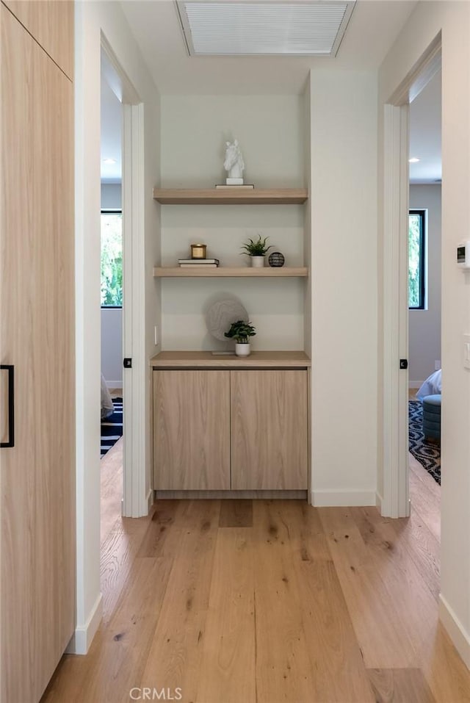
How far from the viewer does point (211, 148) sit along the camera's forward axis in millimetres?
3975

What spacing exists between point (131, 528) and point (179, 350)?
51.1 inches

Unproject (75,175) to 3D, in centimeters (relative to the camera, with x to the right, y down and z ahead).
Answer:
(-55, -60, 202)

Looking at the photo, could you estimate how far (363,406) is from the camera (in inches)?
139

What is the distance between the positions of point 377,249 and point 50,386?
2315 mm

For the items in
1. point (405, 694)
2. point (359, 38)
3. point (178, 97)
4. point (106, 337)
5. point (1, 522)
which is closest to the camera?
point (1, 522)

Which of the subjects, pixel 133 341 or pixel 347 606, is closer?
pixel 347 606

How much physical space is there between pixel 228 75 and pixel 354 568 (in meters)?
2.84

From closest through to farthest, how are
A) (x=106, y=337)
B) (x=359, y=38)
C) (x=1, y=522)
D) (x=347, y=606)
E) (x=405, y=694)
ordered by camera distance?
(x=1, y=522) → (x=405, y=694) → (x=347, y=606) → (x=359, y=38) → (x=106, y=337)

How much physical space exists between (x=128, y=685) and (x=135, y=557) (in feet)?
3.17

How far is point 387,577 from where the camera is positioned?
8.58ft

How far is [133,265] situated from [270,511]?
164cm

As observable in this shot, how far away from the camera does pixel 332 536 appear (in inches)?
121

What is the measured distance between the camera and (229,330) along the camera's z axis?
391 cm

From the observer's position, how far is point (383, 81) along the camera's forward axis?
332cm

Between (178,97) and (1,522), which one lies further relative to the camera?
(178,97)

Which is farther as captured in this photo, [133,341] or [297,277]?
[297,277]

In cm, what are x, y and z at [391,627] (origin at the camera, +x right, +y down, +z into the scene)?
(59, 104, 221)

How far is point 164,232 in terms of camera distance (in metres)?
4.02

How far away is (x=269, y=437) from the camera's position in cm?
361

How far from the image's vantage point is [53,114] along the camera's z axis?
178 cm

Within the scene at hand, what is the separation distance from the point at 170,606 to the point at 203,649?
329mm

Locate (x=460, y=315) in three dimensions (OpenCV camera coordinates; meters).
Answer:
(0.81, -0.13, 2.11)
